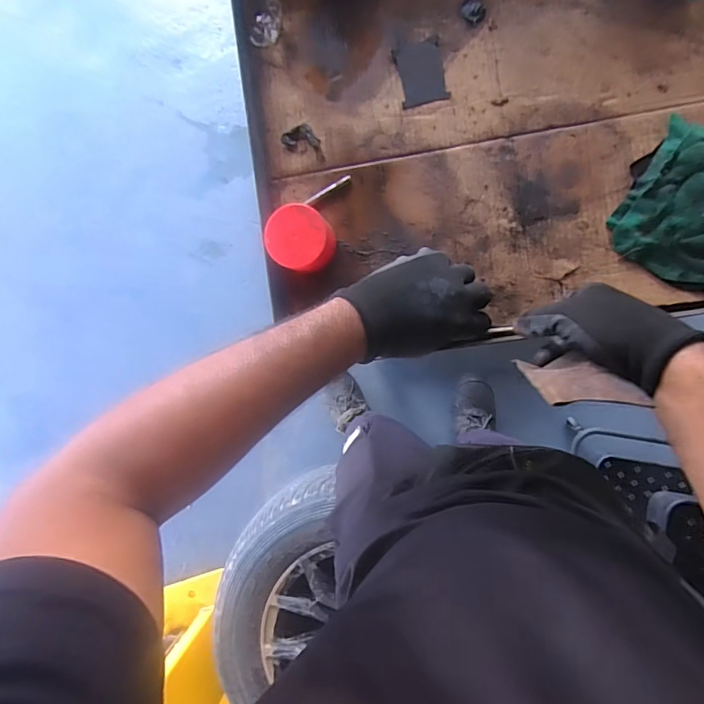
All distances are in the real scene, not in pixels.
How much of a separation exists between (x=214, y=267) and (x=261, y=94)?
1002 mm

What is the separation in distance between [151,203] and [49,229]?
12.63 inches

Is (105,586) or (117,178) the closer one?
(105,586)

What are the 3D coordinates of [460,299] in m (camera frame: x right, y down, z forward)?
(0.095, -0.046, 0.405)

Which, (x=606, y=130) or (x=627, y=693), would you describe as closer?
(x=627, y=693)

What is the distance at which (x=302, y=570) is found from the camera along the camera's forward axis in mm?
1134

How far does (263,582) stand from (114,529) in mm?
977

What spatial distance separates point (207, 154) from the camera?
4.596ft

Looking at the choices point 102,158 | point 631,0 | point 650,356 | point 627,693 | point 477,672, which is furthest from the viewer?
point 102,158

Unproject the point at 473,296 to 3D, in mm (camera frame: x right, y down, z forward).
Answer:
(111, -51, 421)

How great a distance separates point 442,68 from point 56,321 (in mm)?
1493

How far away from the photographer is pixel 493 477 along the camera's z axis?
1.633 ft

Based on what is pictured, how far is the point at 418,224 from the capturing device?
0.492m

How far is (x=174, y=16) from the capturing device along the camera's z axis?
4.546 feet

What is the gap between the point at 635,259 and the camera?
45.9cm

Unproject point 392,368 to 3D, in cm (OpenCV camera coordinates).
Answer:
(11.7, 4.5, 134.0)

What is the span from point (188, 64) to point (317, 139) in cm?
117.7

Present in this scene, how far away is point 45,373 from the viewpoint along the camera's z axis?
5.147 feet

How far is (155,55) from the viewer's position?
1.388 m

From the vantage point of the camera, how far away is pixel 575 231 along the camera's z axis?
0.470 m

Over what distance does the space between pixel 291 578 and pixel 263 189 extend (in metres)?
0.960

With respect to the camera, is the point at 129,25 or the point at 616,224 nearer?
the point at 616,224

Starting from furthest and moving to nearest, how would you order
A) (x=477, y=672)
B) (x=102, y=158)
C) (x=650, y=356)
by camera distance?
(x=102, y=158) → (x=650, y=356) → (x=477, y=672)
